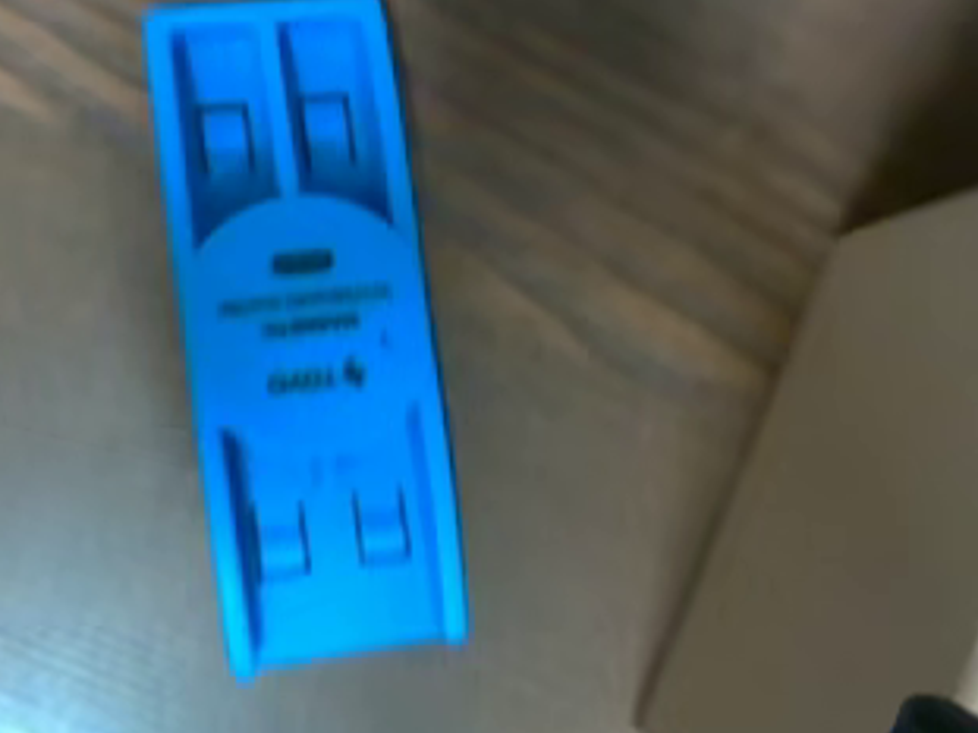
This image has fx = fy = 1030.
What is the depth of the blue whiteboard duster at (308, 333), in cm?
22.4
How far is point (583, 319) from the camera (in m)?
0.244
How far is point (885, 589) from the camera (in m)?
0.179
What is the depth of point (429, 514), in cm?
21.7
